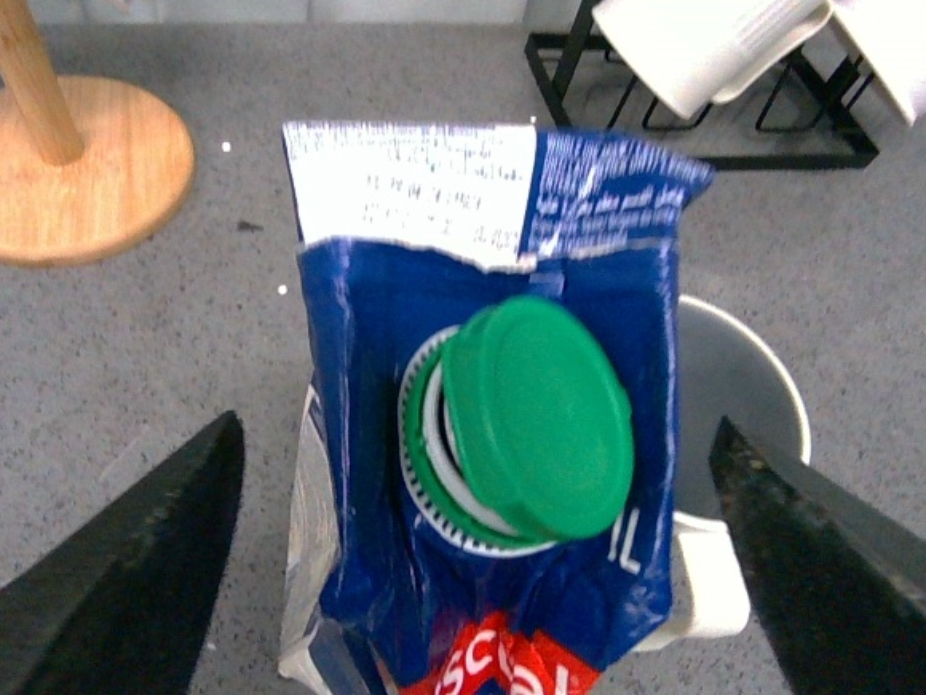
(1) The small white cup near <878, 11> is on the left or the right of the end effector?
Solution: right
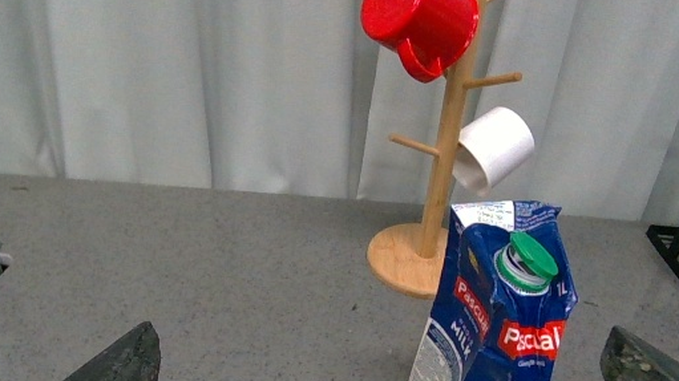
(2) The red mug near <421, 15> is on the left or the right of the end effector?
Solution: right
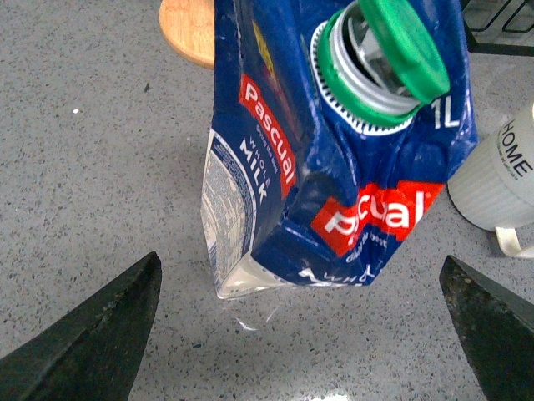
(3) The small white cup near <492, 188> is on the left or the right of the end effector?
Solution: right
